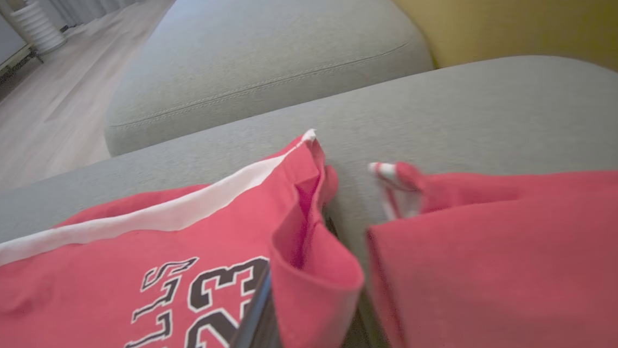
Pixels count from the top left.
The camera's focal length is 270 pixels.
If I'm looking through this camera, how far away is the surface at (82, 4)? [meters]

Roughly 2.790m from the viewpoint.

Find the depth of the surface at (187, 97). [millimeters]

Estimated at 407mm.

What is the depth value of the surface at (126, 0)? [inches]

Close to 112.7in.

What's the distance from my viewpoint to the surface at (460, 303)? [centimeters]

I'd say 9.0cm.

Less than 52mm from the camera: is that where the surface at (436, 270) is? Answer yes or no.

no

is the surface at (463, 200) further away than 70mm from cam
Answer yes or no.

yes

